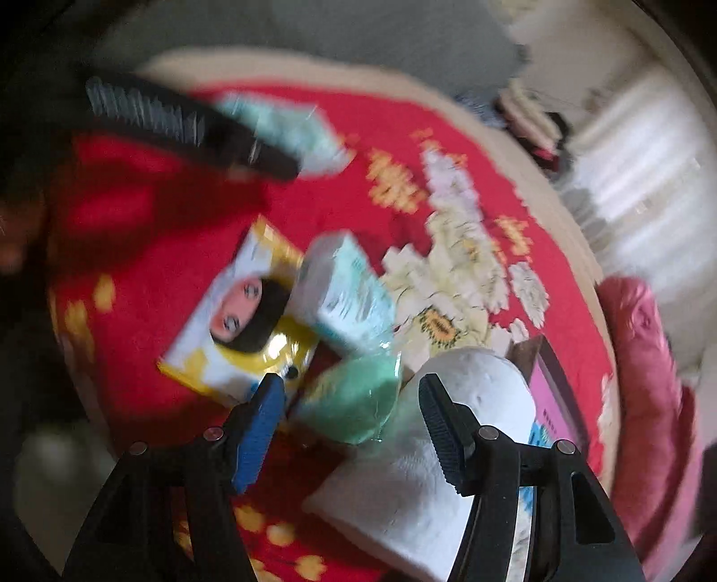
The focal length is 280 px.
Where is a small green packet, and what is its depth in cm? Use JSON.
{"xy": [353, 404], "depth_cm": 11.8}
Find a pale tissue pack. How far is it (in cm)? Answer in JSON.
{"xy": [349, 291], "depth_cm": 13.5}
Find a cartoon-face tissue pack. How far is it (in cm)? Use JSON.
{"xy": [242, 322], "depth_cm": 14.2}
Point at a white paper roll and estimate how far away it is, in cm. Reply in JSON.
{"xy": [407, 485], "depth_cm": 9.1}
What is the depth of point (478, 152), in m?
0.520
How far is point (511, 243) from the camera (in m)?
0.407
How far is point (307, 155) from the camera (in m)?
0.126
